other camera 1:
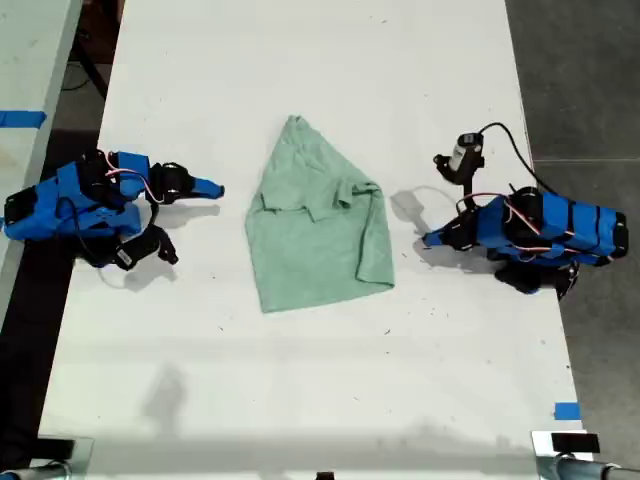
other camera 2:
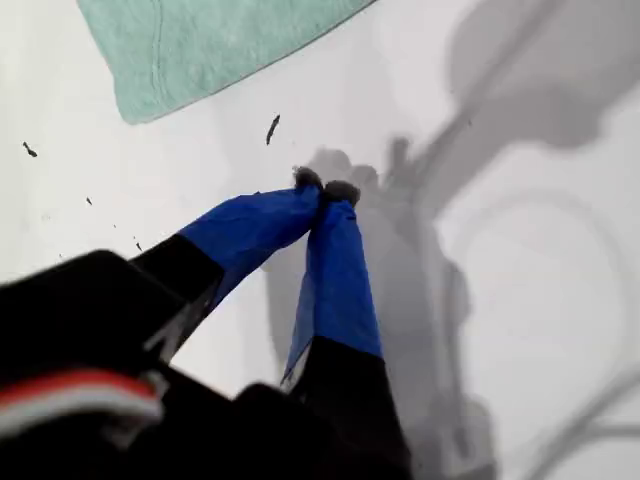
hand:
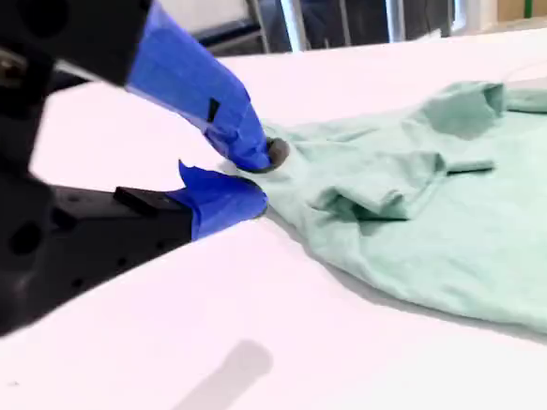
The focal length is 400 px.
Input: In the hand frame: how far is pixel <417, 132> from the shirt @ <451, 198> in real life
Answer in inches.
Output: About 2.3 in
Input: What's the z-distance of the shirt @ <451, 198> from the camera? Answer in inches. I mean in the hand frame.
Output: About 6.5 in
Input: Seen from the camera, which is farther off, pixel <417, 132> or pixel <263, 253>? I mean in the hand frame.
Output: Pixel <417, 132>
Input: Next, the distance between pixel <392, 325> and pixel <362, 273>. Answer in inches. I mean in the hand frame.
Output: About 0.8 in
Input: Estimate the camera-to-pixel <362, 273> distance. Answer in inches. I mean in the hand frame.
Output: About 5.4 in
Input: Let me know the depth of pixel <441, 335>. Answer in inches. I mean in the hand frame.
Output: About 4.5 in
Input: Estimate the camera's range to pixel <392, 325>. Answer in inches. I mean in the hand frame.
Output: About 4.8 in
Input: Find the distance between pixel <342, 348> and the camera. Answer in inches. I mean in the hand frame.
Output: About 4.7 in
